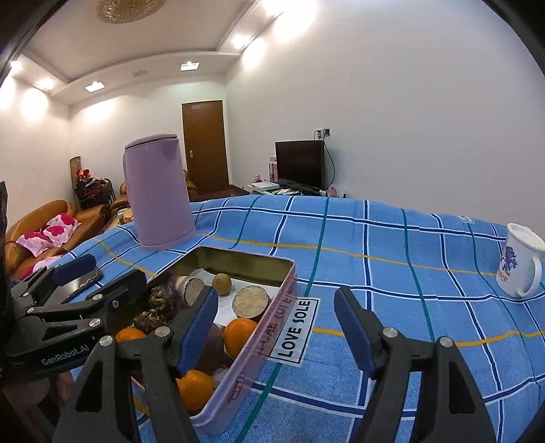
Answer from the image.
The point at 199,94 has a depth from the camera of 3.46 metres.
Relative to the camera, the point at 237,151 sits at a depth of 3.67 metres.
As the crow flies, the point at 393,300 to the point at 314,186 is 1.73 metres.
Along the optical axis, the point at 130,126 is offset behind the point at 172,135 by 2.66 metres.
